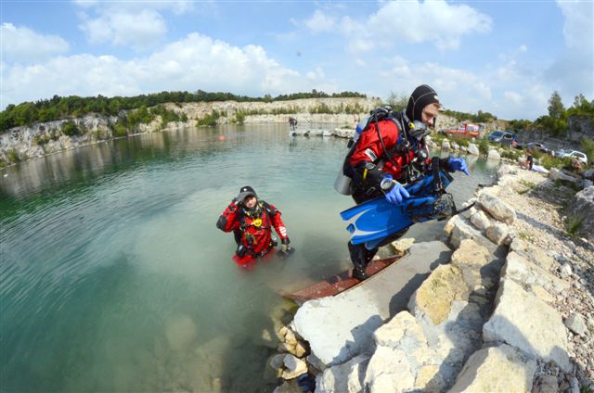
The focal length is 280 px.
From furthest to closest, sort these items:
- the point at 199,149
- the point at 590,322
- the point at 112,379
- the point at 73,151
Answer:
the point at 73,151 → the point at 199,149 → the point at 112,379 → the point at 590,322

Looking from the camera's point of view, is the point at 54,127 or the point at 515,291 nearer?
the point at 515,291

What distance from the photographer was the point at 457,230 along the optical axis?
19.5ft

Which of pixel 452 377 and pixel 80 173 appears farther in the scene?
pixel 80 173

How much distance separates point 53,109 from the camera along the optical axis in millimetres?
45250

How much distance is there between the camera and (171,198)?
12.5 metres

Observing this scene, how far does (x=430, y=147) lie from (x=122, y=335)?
27429 millimetres

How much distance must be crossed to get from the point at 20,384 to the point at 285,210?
7611 mm

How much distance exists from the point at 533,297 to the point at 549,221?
4.97 metres

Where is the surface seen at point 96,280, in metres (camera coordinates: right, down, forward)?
(-4.80, 2.02, 6.77)

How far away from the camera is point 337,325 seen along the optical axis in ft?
12.8

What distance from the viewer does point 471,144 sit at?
2436 cm

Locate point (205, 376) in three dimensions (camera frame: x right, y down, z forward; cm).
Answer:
(-136, 268, 420)

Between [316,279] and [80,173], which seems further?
[80,173]

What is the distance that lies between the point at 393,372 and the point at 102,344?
4.93 m

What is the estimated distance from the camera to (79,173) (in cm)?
2034

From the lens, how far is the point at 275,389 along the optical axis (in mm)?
3834

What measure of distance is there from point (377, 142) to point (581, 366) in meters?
3.01

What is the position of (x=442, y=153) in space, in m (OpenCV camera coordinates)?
(12.34, -3.67, 23.97)

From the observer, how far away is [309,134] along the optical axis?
3822 cm

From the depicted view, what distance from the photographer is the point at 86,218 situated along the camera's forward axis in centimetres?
1080

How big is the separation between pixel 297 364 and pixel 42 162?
3865cm

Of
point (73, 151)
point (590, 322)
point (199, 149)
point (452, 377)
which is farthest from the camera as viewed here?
point (73, 151)
